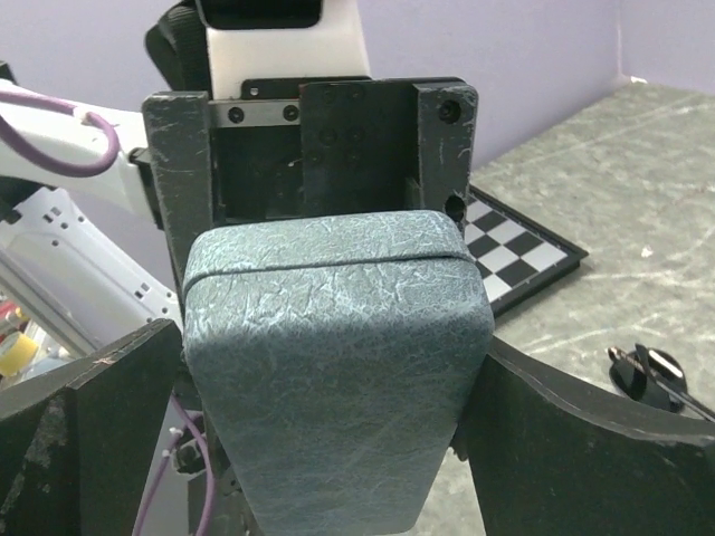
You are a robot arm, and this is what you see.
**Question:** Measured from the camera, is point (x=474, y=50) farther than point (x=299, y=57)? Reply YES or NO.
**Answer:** YES

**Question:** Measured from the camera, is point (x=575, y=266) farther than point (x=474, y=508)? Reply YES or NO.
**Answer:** YES

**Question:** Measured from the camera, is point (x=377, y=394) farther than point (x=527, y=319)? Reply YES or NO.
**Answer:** NO

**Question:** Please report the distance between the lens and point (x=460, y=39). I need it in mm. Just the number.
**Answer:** 725

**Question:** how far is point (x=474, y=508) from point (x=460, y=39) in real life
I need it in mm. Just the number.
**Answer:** 628

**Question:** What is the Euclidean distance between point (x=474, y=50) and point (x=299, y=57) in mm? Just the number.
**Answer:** 648

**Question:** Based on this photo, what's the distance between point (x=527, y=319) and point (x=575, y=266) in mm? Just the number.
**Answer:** 84

